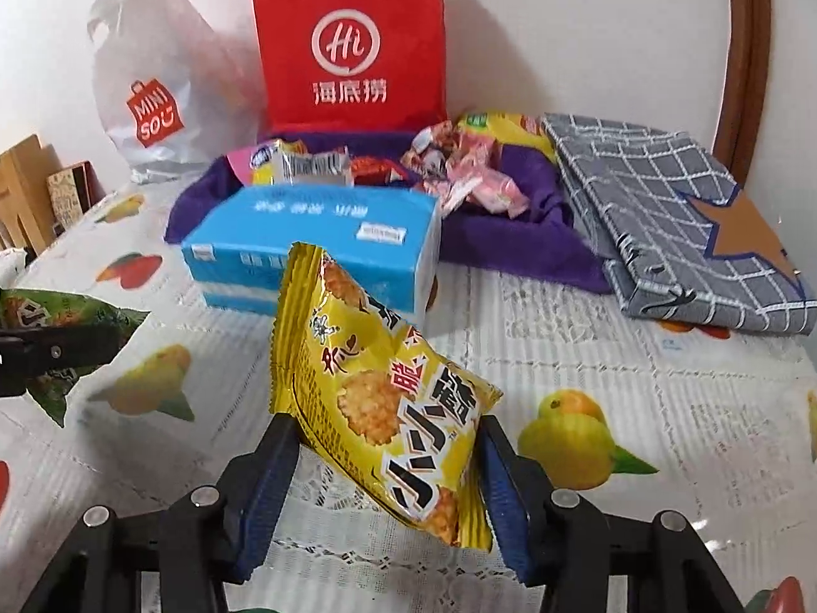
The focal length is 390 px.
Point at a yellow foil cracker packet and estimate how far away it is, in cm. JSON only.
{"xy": [378, 400], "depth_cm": 10.5}
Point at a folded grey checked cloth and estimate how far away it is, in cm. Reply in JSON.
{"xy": [665, 212], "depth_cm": 30.3}
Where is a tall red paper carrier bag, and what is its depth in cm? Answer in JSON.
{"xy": [353, 37], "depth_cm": 35.3}
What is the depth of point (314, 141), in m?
0.447
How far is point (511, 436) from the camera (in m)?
0.179
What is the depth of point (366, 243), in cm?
20.2
